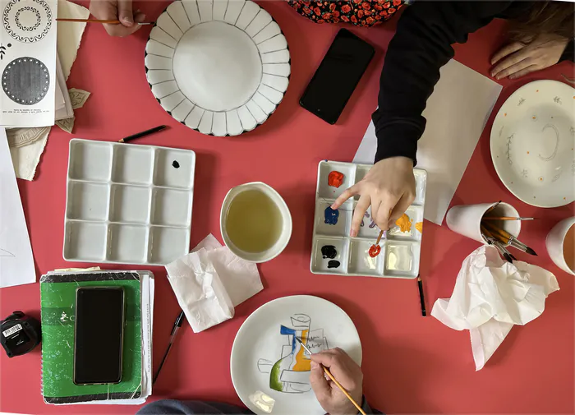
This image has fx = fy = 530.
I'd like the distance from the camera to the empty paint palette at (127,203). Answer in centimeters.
That's 87.8 cm.
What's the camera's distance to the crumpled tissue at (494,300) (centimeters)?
It's about 88.2 cm away.
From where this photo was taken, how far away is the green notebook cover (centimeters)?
I'd say 86.5 cm.
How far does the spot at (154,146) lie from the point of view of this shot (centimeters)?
It's about 87.0 cm away.
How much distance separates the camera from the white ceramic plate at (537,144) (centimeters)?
It's roughly 92.7 cm from the lens.
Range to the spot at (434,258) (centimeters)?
The camera is 93.5 cm from the spot at (434,258).
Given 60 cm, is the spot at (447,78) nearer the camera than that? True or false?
false
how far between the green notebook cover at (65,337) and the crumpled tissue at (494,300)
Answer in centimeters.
Approximately 70.3 cm.
